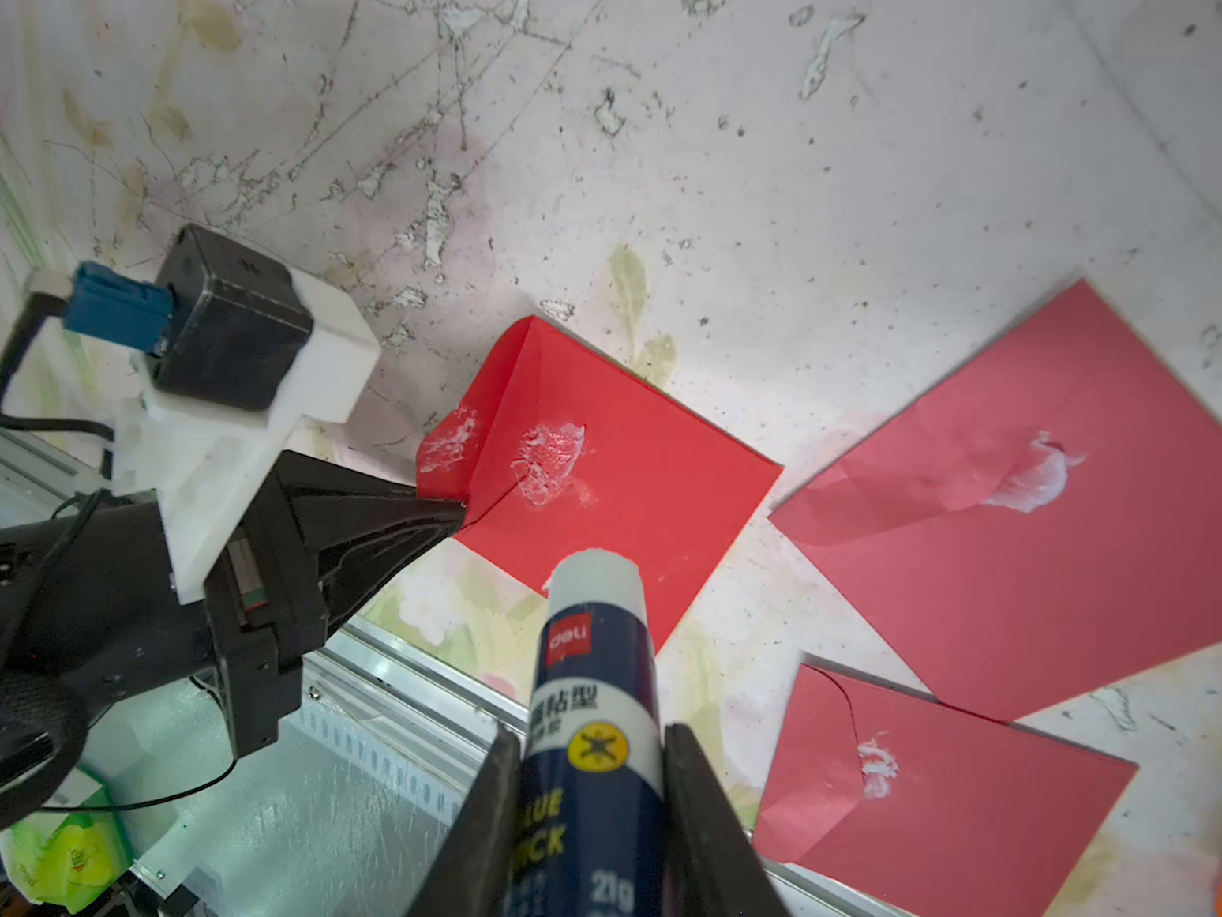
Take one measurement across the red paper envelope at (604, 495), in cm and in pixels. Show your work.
Real size ≈ 12.0 cm
Edges: (460, 405), (716, 565)
Apparent size = √((716 - 460)² + (565 - 405)²) = 302 px
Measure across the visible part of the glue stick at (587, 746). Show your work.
Real size ≈ 2.2 cm
Edges: (526, 744), (661, 749)
Apparent size = √((661 - 526)² + (749 - 744)²) = 135 px
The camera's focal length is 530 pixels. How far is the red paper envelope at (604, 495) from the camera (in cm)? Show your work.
Depth = focal length · real size / apparent size = 530 · 12.0 / 302 = 21.1 cm
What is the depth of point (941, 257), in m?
0.16
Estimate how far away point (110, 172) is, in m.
0.28
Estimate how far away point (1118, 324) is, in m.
0.15
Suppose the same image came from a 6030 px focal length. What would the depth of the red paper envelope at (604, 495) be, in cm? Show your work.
Depth = focal length · real size / apparent size = 6030 · 12.0 / 302 = 239.6 cm
